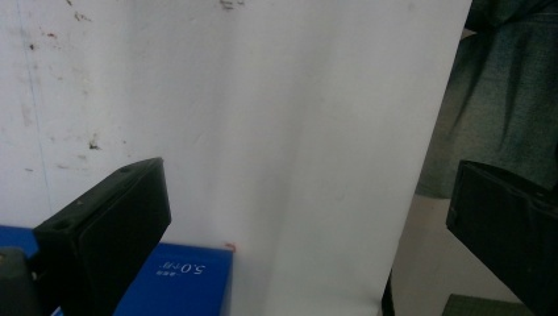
> depth from camera for point (467, 149)
A rough figure will do. Answer in a sentence.
Point (467, 149) has a depth from the camera of 33cm.
> Pick the farther one: point (316, 44) or point (536, 237). Answer in a sentence.
Of point (316, 44) and point (536, 237), the one with the larger depth is point (316, 44).
> Work out how far point (432, 150) is from the camera's viewpoint. A rough figure will do. Answer in a sentence.
The depth of point (432, 150) is 34cm.
> how much further is point (323, 198) than point (481, 237) from the cam
A rough figure will do. Answer in a sentence.
The distance from the camera to point (323, 198) exceeds that to point (481, 237) by 16cm.
> how far away is point (536, 237) from point (432, 150)
A rough figure will do. Answer in a sentence.
distance from point (432, 150) to point (536, 237) is roughly 30cm
> How far is point (44, 213) from me, looking through this camera? A rough figure will do. Answer in a sentence.
The camera depth at point (44, 213) is 24cm.
